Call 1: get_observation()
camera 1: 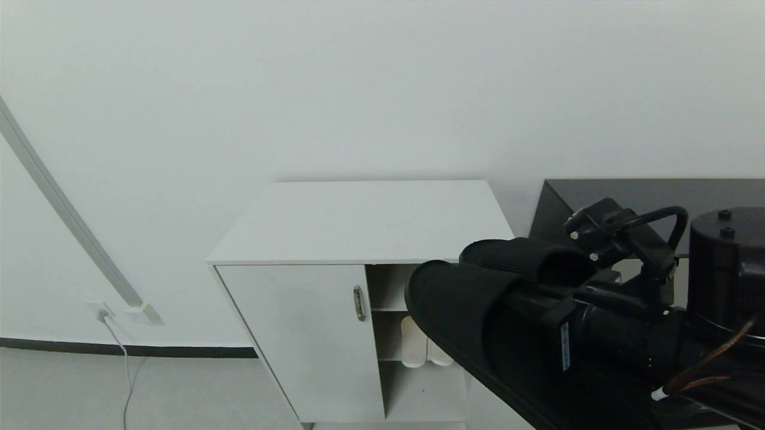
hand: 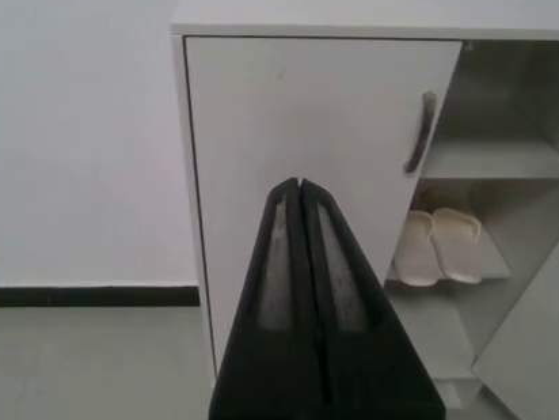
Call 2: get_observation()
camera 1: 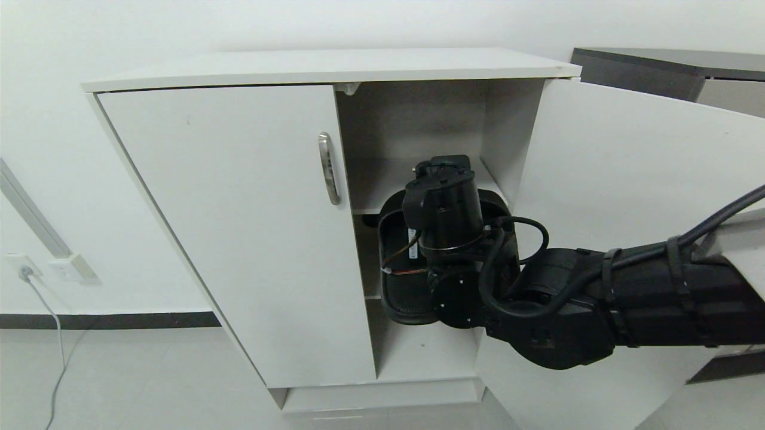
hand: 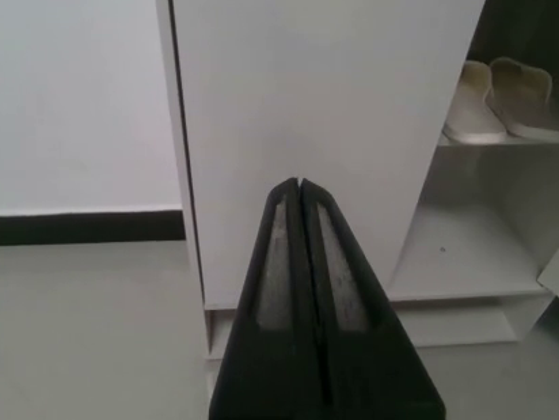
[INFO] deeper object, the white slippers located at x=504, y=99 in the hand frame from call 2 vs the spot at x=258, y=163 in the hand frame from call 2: The white slippers located at x=504, y=99 in the hand frame from call 2.
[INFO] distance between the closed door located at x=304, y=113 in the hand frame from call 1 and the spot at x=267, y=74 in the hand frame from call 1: 4.9 cm.
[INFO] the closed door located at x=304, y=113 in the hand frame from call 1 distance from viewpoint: 38.8 cm.
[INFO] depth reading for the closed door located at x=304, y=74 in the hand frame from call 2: 34.2 cm.
